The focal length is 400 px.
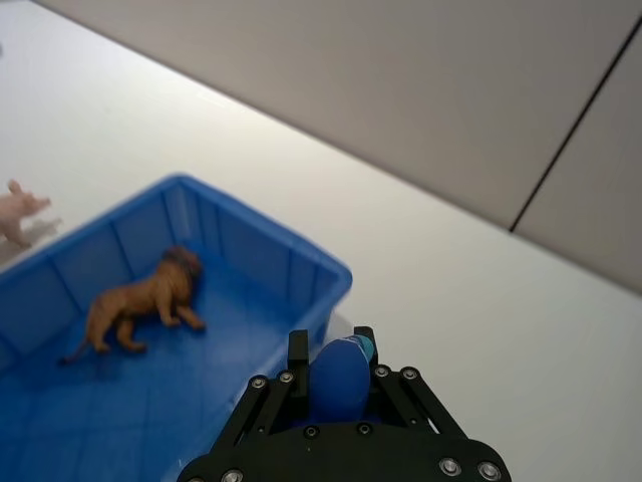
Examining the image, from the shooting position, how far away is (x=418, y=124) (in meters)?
0.440

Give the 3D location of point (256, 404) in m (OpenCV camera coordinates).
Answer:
(-0.022, 0.057, 0.137)

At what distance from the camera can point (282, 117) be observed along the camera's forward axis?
0.555 meters

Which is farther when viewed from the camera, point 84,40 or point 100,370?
point 84,40

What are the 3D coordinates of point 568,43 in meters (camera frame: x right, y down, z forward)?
(0.204, -0.162, 0.320)

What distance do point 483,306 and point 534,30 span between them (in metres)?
0.241

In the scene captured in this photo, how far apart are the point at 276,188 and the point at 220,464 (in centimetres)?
36.3

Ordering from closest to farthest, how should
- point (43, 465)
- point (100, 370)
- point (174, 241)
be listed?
point (43, 465) → point (100, 370) → point (174, 241)

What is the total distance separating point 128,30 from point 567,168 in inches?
26.42

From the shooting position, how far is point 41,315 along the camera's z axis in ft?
0.891

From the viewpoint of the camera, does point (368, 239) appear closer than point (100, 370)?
No

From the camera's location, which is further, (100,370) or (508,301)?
(508,301)

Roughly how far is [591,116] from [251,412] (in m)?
0.368

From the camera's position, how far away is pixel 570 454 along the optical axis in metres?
0.276

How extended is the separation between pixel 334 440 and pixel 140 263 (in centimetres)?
27.3

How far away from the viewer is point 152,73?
601mm

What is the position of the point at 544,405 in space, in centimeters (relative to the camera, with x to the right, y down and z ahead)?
(17.2, 12.5, 29.9)

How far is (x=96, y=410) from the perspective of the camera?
0.257m

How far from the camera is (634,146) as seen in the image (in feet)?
1.086

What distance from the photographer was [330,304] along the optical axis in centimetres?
25.6

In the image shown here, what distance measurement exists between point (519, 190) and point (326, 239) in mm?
209

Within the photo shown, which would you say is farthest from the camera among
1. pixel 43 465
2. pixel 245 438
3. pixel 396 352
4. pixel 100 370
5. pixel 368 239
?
pixel 368 239

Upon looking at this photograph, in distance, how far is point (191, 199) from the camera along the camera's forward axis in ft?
1.086
